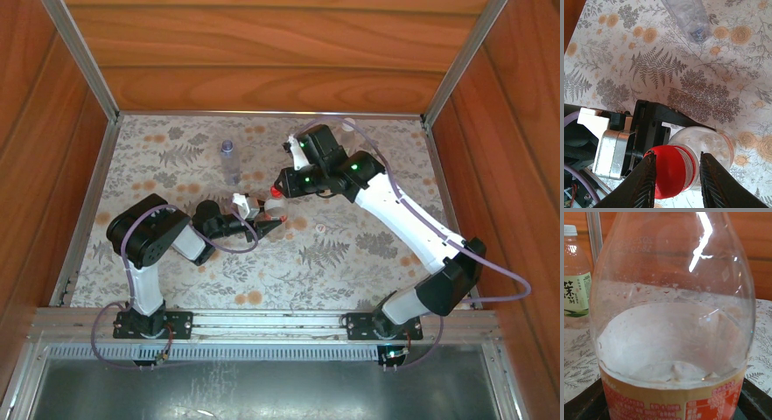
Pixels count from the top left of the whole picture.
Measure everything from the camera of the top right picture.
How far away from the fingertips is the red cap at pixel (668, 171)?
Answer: Roughly 0.3 in
